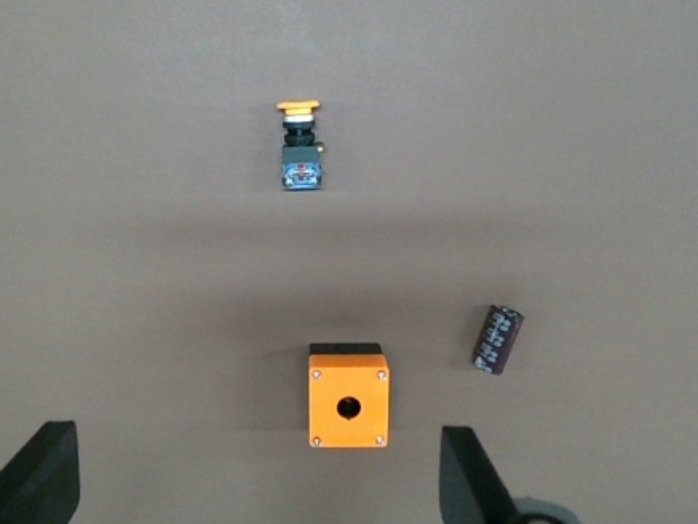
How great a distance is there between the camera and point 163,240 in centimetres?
58.9

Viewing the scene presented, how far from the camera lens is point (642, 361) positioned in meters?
0.650

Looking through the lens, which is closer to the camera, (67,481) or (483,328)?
(67,481)

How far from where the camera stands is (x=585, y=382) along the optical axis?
0.652m

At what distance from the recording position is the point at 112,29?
539mm

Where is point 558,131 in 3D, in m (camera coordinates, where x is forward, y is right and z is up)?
(0.589, 0.197, 0.124)

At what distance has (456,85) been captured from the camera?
1.879 feet

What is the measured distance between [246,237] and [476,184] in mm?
226

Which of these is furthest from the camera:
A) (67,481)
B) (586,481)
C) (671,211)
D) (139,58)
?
(586,481)

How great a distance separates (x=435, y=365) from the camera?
637 mm

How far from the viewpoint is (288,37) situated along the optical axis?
0.552 m

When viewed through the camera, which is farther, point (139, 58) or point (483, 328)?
point (483, 328)

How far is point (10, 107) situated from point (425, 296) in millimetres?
437

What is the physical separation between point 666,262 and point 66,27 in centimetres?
61.7

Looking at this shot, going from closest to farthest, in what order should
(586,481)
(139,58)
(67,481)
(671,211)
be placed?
(67,481) < (139,58) < (671,211) < (586,481)

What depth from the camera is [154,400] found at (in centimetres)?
62.7

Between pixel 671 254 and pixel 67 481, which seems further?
pixel 671 254

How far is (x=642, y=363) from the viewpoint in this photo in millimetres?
651

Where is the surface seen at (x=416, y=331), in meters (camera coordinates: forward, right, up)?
(0.627, 0.066, -0.068)

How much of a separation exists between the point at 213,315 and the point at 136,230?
112mm

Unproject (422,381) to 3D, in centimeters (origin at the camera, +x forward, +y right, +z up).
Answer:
(64.0, 7.3, -11.9)

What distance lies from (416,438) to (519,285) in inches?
7.47

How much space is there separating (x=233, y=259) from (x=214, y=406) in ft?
0.510
